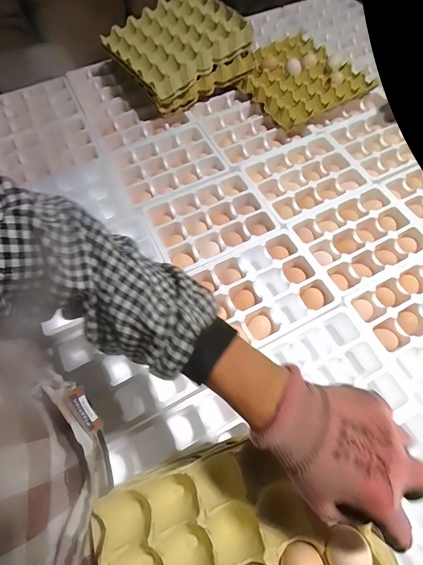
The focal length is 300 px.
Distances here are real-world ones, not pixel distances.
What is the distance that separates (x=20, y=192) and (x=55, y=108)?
2.293ft

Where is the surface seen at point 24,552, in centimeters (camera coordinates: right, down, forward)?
(-10.8, 15.5, 17.0)

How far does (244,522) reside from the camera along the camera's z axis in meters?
0.32

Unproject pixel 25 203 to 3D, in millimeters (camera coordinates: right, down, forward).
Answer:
(-130, -55, 207)

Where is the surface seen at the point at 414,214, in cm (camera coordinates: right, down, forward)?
(41.6, -13.9, 60.8)

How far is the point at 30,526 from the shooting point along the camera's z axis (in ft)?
0.58

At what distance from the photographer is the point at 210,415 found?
0.46 m

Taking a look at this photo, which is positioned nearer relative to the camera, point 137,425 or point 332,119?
point 137,425

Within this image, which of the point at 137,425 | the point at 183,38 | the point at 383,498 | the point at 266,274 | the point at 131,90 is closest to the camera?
the point at 383,498

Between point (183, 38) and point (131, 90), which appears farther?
point (131, 90)

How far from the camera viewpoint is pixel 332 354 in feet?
1.62

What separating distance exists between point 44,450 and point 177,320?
0.13 meters

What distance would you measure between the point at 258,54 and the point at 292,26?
377 millimetres

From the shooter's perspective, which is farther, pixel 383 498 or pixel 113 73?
pixel 113 73

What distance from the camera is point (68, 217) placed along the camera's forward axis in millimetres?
242

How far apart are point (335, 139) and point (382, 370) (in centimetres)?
55.4

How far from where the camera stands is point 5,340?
0.788 feet

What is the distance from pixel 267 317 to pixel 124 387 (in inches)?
10.56

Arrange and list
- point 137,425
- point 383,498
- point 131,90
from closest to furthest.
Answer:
point 383,498, point 137,425, point 131,90

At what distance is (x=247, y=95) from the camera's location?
2.503ft

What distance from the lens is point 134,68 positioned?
70.5cm

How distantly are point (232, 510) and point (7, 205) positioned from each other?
0.37 metres

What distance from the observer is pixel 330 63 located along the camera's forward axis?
2.449ft
